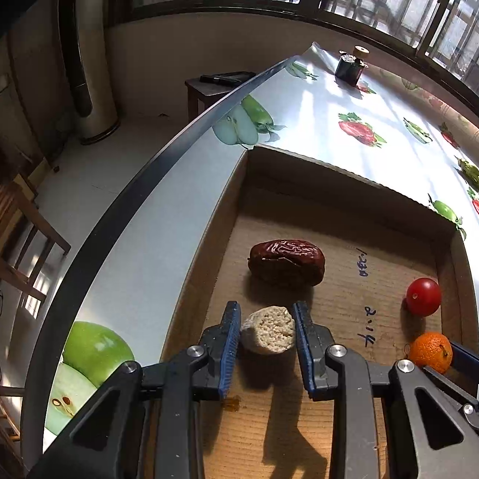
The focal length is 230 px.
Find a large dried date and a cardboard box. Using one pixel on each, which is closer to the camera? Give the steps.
Large dried date: pixel (289, 263), depth ≈ 12.4 cm
Cardboard box: pixel (268, 429), depth ≈ 9.7 cm
Depths: 9.7 < 12.4
Closer to the camera: cardboard box
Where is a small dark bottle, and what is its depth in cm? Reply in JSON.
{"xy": [350, 65], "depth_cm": 34.3}
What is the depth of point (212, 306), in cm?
12.8
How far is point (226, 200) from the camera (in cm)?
12.6
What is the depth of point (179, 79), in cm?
105.4
